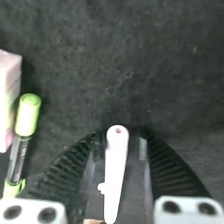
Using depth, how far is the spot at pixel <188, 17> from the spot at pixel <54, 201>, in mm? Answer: 84
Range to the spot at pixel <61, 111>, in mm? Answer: 119
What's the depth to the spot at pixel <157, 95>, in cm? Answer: 10.0
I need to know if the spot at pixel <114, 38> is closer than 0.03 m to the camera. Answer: No
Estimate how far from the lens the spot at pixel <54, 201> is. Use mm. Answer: 83
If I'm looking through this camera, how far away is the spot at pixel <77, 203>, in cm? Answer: 8.9
